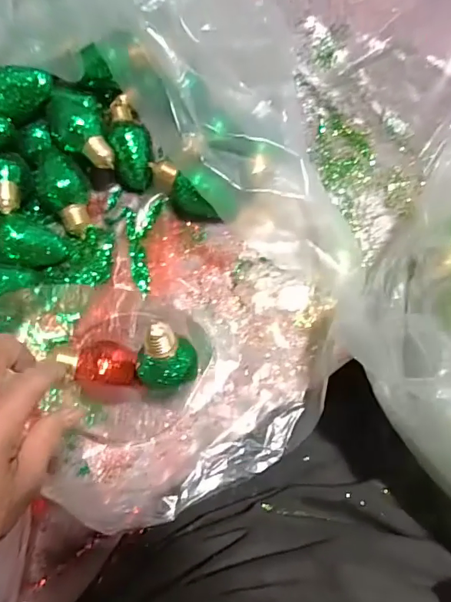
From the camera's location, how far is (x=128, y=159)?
1.601 feet

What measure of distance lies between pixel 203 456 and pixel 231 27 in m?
0.398

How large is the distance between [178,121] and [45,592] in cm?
40.6

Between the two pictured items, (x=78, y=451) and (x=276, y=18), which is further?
(x=276, y=18)

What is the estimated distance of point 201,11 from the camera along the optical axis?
41.0 cm

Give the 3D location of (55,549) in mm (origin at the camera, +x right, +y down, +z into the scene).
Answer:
(-144, 210, 385)

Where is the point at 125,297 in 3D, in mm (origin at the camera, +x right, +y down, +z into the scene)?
(-103, -4, 465)

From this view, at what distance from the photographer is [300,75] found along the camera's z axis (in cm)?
57.7

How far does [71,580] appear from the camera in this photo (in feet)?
1.255

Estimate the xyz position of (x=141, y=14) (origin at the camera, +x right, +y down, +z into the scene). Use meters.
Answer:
(-0.065, -0.221, 0.351)

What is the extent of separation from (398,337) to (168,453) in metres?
0.223

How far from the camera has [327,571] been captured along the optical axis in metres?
0.246

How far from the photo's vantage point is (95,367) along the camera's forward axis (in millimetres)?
390

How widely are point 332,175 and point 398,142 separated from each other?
93 mm

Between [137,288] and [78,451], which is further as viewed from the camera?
[137,288]

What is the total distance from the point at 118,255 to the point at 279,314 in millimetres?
180

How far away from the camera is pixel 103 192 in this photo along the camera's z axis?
51.7 cm

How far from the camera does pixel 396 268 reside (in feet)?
1.295

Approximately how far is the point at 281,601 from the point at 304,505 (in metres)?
0.131

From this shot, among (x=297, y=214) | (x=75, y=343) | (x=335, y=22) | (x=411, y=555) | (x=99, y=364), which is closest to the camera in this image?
(x=411, y=555)

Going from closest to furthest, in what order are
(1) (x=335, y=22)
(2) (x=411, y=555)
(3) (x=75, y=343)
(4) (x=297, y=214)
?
(2) (x=411, y=555)
(3) (x=75, y=343)
(4) (x=297, y=214)
(1) (x=335, y=22)

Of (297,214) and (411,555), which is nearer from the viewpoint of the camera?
(411,555)

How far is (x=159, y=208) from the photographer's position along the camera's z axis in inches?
19.46
